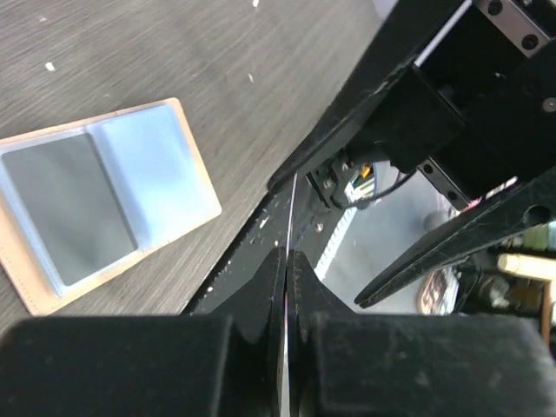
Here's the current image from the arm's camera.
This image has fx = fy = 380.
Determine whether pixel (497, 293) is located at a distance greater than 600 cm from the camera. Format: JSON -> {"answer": false}
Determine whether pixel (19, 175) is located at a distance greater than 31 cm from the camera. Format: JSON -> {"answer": false}
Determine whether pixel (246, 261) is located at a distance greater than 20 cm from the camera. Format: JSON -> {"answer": true}
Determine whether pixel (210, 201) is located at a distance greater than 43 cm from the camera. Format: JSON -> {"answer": false}
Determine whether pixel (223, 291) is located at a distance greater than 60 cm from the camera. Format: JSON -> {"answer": false}
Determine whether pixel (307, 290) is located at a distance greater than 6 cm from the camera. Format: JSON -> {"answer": true}
